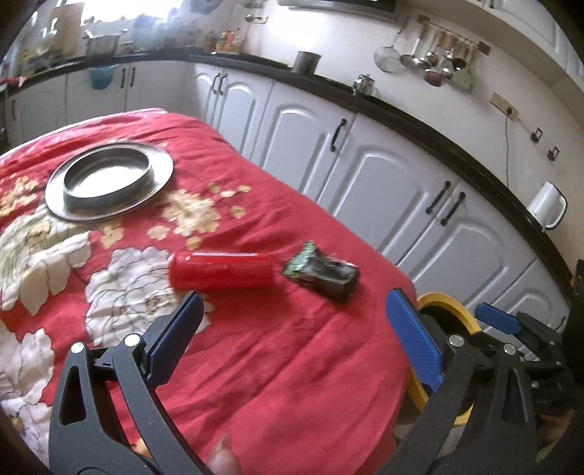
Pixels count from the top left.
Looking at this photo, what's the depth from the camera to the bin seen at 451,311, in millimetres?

about 367 mm

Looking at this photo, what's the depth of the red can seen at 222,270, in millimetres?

about 178 mm

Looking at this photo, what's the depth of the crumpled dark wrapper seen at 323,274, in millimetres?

about 221 mm

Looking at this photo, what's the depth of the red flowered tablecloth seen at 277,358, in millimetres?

about 157 mm

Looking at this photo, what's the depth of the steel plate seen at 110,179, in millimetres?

about 227 mm

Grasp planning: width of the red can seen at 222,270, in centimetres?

about 3.3 cm

